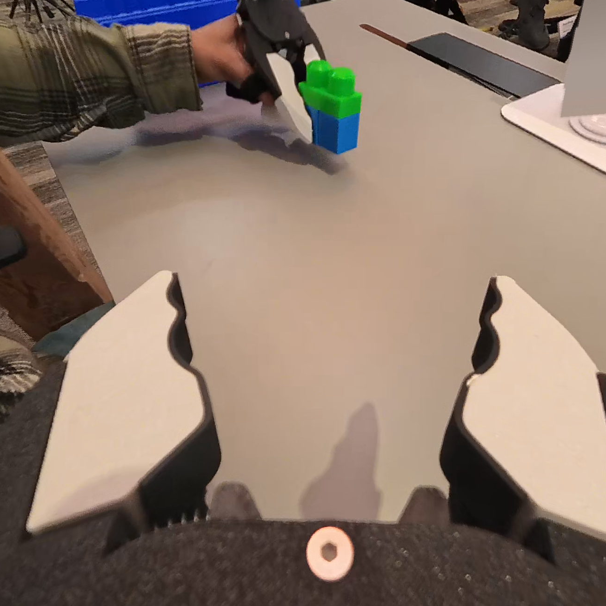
Between pixel (425, 303) and pixel (11, 212), the more distant from the lens is pixel (11, 212).
Measured point to point, pixel (183, 280) and pixel (11, 212) are 25.6 inches apart.
Relative to the camera, pixel (372, 43) is deeper than pixel (147, 50) by 9.9 inches.
In this image, the depth of pixel (183, 280) is roughly 13.8 inches.
